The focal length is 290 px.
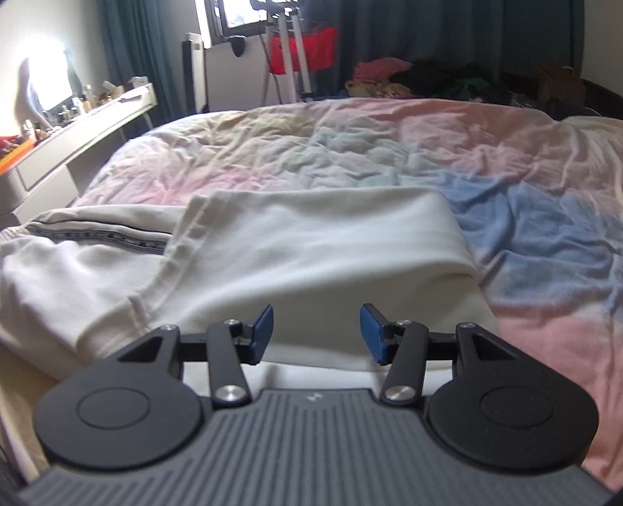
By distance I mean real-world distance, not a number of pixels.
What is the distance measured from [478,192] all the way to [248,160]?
1.166ft

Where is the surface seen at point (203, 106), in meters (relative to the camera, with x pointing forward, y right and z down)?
(1.185, -0.536, -0.654)

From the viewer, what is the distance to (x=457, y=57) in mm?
1179

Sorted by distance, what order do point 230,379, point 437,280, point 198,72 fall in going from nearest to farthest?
1. point 230,379
2. point 437,280
3. point 198,72

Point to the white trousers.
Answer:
(312,249)

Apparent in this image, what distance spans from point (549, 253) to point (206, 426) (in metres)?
0.348

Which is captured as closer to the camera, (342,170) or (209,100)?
(342,170)

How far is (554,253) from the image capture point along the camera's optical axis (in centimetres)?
24.6

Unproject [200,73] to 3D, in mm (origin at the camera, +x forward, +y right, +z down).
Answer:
(1023, -506, -738)

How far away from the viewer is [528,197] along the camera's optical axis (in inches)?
12.74

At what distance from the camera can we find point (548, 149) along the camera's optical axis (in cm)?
40.4

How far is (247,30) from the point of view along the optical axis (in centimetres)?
144.2

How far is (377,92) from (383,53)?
1.374 ft

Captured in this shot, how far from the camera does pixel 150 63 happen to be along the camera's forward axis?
1474mm

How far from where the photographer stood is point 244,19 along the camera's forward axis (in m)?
1.443

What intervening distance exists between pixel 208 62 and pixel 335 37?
3.324 feet

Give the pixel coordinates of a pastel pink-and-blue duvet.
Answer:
[506, 187]

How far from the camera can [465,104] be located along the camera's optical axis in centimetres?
48.4

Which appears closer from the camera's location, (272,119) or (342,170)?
(342,170)
